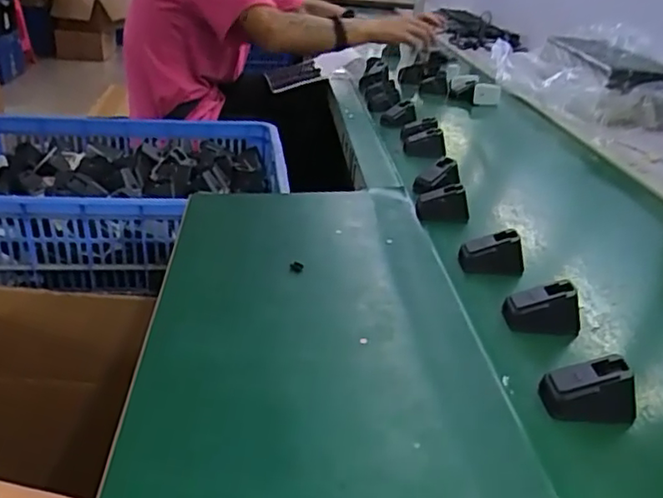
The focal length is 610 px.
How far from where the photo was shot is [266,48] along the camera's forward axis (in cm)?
137.9

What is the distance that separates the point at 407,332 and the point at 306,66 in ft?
3.335

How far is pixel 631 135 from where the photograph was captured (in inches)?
46.92

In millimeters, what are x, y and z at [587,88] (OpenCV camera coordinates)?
(523, -327, 1244)

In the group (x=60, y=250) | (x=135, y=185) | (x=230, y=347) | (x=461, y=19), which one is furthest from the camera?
(x=461, y=19)

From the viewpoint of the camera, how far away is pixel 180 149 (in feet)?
3.784

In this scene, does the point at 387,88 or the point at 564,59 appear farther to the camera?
the point at 564,59

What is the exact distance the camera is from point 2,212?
859mm

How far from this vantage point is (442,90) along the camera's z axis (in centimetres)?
146.9

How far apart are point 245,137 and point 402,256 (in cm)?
64.1

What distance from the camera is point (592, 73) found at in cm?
127.2

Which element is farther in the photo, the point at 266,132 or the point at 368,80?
the point at 368,80

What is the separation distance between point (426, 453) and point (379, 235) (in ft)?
1.066

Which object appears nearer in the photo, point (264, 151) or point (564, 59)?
point (264, 151)

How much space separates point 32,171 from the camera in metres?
1.086

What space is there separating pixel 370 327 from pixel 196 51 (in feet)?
3.433

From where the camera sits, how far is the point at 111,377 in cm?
92.4

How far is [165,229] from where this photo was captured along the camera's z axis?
0.901 metres

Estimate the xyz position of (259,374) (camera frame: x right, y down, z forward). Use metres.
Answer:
(-0.060, 0.104, 0.503)

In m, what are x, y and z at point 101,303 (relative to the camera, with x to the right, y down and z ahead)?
(-0.324, 0.077, 0.858)

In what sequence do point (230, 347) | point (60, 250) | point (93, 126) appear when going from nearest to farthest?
point (230, 347) → point (60, 250) → point (93, 126)

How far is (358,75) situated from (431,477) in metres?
1.201

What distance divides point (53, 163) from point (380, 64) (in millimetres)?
811
